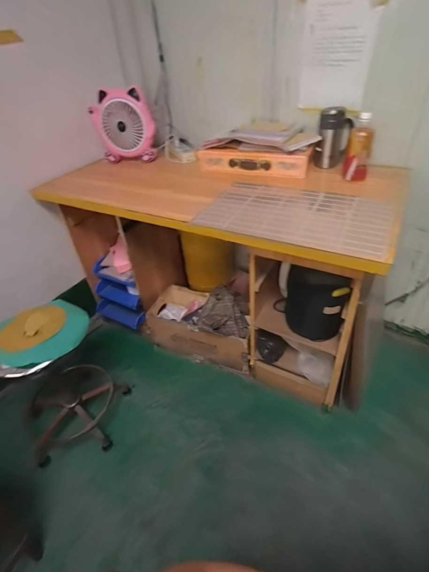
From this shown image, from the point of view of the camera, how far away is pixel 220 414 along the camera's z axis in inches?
45.16

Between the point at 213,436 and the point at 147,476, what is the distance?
244 millimetres

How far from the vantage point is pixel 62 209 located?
44.58 inches

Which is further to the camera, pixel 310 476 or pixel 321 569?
pixel 310 476

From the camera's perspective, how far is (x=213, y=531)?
0.908 meters

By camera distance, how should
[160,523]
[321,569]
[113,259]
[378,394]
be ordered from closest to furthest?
[321,569], [160,523], [378,394], [113,259]

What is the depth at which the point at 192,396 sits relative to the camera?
48.16 inches

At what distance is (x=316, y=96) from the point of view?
1020mm

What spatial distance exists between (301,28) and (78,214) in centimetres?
96.9

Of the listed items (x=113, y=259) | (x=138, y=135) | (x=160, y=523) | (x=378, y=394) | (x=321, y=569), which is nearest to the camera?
(x=321, y=569)

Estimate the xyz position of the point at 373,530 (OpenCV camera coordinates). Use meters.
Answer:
(0.425, 0.653, 0.839)

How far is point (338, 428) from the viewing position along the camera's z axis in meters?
1.024

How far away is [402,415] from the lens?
40.10 inches

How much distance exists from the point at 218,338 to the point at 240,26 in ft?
3.507

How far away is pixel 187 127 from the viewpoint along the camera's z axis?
1.327 metres

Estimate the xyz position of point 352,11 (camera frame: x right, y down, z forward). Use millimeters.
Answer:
(383, -762, 872)

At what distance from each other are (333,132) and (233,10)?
0.514 m

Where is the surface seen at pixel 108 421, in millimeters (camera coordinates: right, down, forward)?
(-377, 480, 1112)

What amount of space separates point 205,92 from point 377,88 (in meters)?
0.605

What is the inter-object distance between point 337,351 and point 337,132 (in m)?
0.688

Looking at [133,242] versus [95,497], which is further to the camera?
[133,242]

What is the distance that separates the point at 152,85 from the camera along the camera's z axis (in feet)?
4.179

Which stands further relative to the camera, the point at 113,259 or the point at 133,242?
the point at 113,259
